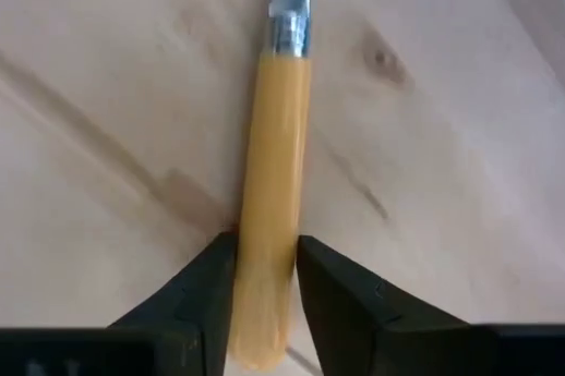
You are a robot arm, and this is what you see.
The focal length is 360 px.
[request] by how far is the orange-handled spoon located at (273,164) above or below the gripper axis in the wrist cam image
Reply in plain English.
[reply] Moving 1.2 inches up aligns it.
